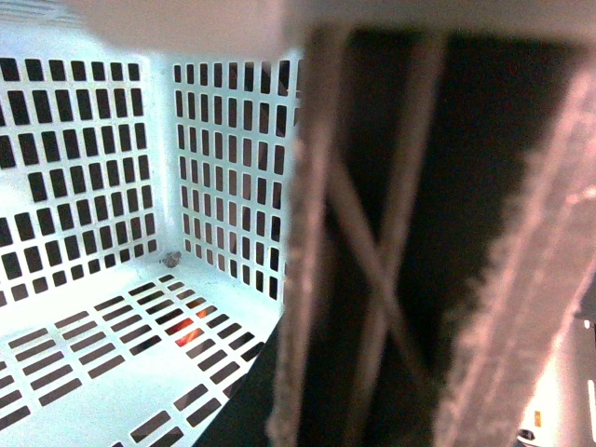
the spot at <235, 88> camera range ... 27.1 centimeters
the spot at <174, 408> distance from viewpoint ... 23.4 centimeters
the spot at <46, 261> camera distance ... 27.9 centimeters
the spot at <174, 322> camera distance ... 29.6 centimeters
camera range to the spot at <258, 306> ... 31.5 centimeters
